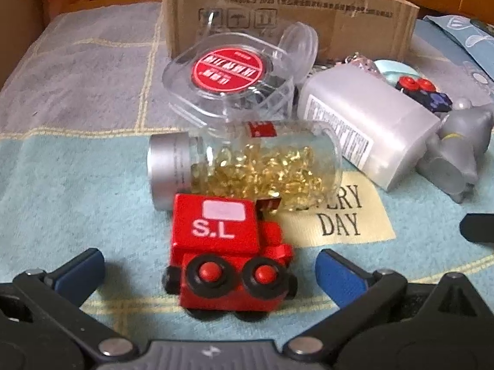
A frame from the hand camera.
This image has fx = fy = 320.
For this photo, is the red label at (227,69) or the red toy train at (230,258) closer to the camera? the red toy train
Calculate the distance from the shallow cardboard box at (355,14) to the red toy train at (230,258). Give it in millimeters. 257 millimeters
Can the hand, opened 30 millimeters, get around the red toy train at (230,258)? no
